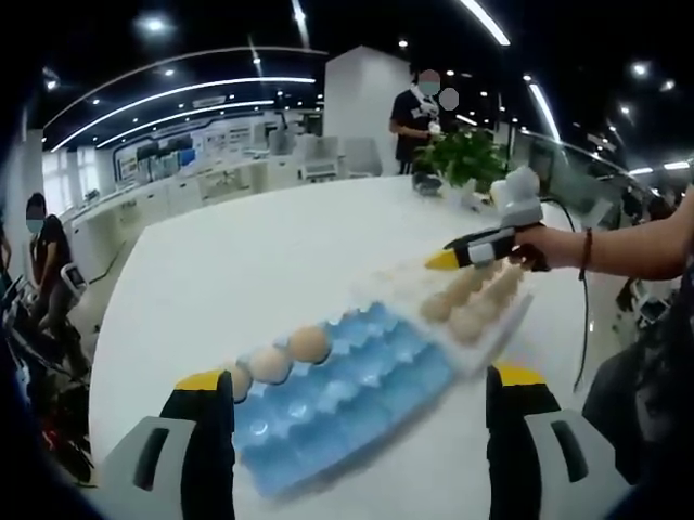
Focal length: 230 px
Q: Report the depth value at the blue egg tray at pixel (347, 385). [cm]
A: 19.8 cm.
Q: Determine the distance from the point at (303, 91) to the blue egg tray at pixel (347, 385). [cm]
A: That's roughly 614.5 cm.
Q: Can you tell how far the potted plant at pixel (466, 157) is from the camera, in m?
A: Maybe 0.717 m.
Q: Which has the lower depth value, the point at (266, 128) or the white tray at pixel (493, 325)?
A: That would be the white tray at pixel (493, 325).
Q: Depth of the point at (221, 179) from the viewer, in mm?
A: I'd estimate 2196 mm.
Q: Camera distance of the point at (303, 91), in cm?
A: 437.3 cm from the camera.
